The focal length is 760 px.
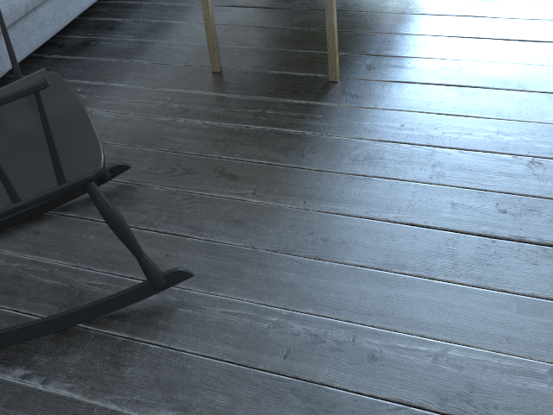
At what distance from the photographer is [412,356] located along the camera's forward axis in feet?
5.17

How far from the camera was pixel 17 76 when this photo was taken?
5.98 feet

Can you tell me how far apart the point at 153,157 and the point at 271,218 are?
1.57 feet

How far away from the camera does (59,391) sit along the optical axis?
5.16 ft

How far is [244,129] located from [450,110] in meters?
0.62

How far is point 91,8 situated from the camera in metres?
3.22

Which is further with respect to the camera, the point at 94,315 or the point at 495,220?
the point at 495,220

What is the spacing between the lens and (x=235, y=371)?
5.18ft

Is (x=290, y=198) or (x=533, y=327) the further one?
(x=290, y=198)

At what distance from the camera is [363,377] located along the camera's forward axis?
1.54 metres

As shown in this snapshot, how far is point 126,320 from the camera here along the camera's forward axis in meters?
1.71

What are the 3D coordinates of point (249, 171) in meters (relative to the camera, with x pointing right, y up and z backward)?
(-0.08, 0.10, -2.13)

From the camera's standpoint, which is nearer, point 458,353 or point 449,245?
point 458,353

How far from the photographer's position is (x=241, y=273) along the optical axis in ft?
5.93

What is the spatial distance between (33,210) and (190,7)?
1.40 m

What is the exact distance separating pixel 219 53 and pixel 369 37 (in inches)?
21.7

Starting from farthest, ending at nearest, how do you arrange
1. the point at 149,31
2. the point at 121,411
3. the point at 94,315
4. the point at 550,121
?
1. the point at 149,31
2. the point at 550,121
3. the point at 94,315
4. the point at 121,411

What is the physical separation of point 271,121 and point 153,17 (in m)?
1.02

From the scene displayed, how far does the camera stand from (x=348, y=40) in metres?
2.71

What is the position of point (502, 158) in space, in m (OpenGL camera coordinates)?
(0.60, 0.13, -2.07)

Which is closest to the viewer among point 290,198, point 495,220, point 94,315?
point 94,315

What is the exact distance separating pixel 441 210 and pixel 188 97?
0.97 m

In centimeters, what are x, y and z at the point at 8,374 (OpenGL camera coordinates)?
(-57, -36, -162)
